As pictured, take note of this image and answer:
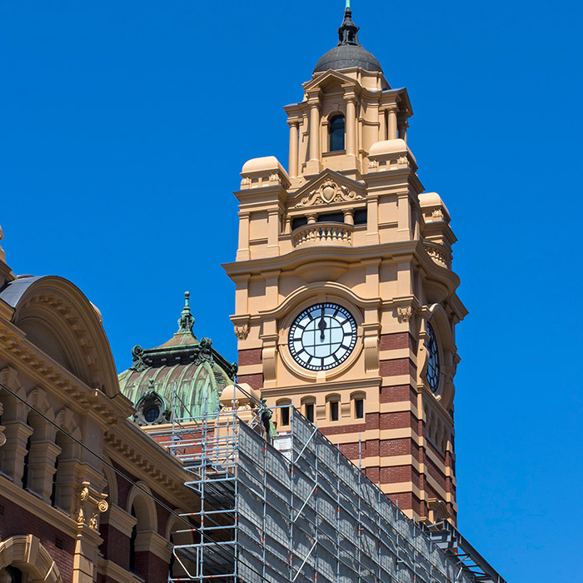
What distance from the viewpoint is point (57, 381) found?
42719mm

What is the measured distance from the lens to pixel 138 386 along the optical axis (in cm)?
7069

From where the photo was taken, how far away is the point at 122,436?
1815 inches

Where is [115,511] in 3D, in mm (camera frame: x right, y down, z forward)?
(-5186, 6486, 45688)

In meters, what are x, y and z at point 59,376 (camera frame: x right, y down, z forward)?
(-6.37, 2.35, 42.62)

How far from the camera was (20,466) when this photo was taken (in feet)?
134

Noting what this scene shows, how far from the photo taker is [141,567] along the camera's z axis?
47250mm

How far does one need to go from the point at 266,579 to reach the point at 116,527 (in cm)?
649

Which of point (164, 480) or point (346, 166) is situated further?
point (346, 166)

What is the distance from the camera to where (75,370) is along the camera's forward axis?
4406cm

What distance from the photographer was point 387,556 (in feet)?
200

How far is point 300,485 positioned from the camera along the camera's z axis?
179 ft

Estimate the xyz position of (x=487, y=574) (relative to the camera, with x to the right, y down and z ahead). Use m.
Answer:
(8.98, 12.95, 71.06)

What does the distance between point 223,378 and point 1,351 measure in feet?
102

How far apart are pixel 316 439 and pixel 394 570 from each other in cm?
803

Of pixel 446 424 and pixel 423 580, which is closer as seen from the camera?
pixel 423 580

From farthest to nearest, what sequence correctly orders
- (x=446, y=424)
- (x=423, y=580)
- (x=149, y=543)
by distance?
(x=446, y=424) > (x=423, y=580) > (x=149, y=543)

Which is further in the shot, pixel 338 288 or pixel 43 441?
pixel 338 288

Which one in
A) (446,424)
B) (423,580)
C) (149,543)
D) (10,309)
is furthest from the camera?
(446,424)

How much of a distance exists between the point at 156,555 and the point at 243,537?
2.94 meters

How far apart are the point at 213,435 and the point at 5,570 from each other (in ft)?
65.8

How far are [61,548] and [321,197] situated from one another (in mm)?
37425

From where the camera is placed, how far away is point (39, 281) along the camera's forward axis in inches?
1644
